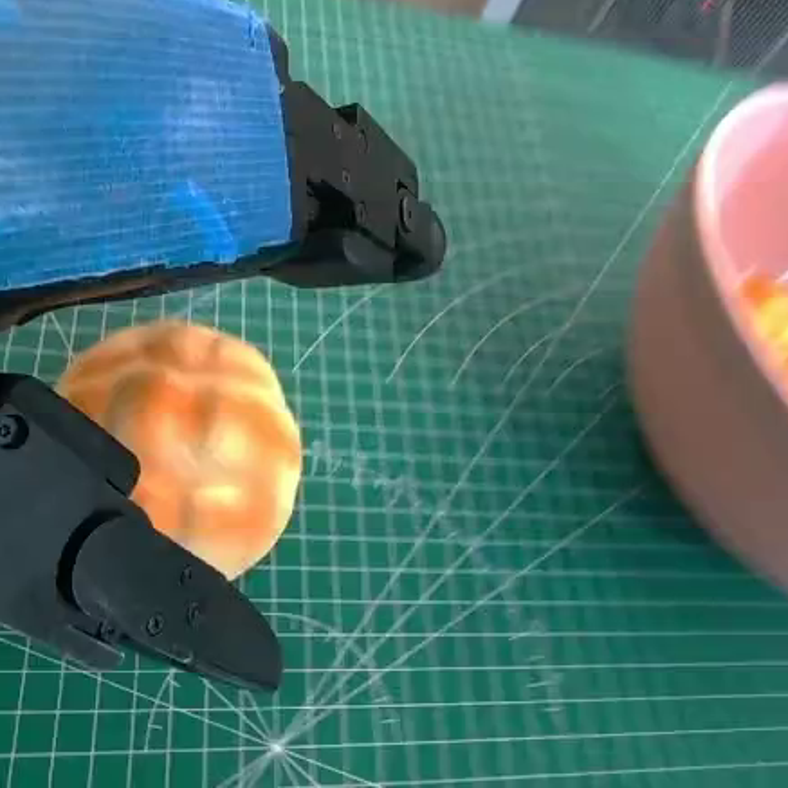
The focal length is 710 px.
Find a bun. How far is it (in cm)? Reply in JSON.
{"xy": [195, 439], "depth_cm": 17.1}
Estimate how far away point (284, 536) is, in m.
0.217
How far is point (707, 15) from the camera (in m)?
1.155
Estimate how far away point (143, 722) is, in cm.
18.4
